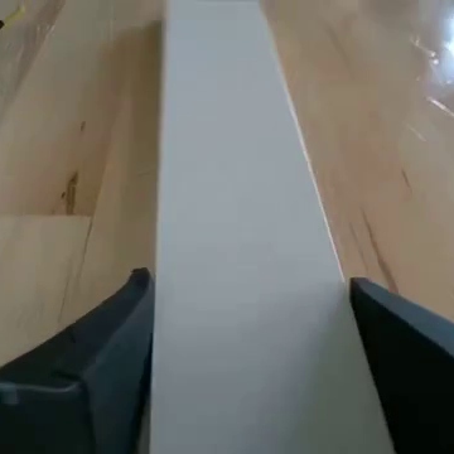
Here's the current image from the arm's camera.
Where in the image do you see a flat smooth white plastic strip, and how far from the camera (in centimeters)?
<236, 215>, 11.7 cm
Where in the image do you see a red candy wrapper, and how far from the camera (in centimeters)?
I don't see any red candy wrapper in this image.
